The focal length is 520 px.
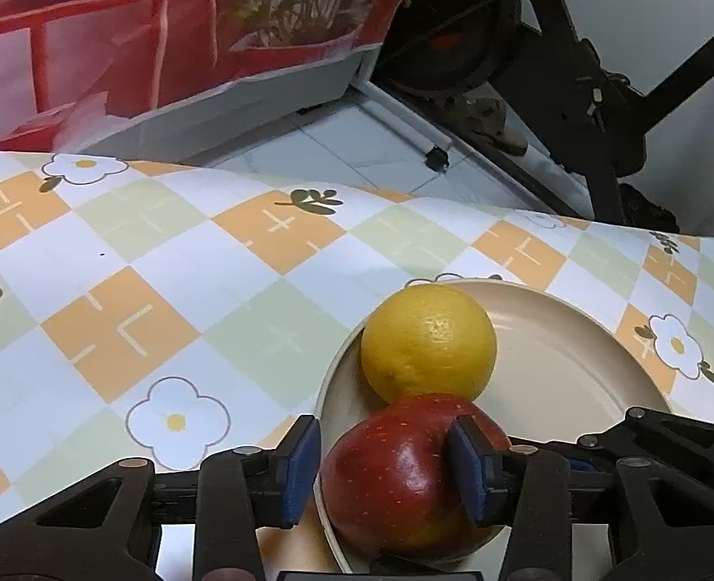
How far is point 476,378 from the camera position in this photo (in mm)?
201

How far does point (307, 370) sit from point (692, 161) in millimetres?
1335

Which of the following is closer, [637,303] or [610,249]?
[637,303]

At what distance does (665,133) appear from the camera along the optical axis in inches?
45.58

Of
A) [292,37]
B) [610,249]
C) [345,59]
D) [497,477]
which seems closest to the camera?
[497,477]

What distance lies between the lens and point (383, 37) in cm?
111.0

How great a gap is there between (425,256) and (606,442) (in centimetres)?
16.1

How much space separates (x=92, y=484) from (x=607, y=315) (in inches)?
12.75

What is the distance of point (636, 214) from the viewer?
47.57 inches

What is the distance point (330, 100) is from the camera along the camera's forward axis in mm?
1206

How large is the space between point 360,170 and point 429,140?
194 millimetres

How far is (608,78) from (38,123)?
941mm

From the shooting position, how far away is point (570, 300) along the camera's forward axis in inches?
12.65

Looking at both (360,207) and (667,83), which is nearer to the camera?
(360,207)

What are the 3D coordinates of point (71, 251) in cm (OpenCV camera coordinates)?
(-14.9, -2.1, 24.1)

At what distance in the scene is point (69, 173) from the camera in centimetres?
27.6

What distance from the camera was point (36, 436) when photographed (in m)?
0.181

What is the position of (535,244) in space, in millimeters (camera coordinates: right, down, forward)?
(125, -33, 349)

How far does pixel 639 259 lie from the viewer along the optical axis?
379 mm

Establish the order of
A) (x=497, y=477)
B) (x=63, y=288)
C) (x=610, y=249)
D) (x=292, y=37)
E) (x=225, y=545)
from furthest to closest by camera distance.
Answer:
(x=292, y=37) > (x=610, y=249) > (x=63, y=288) > (x=497, y=477) > (x=225, y=545)

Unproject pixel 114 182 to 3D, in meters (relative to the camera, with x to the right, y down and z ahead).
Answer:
(-0.144, -0.065, 0.280)

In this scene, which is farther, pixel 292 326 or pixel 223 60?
pixel 223 60

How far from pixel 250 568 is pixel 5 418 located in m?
0.178
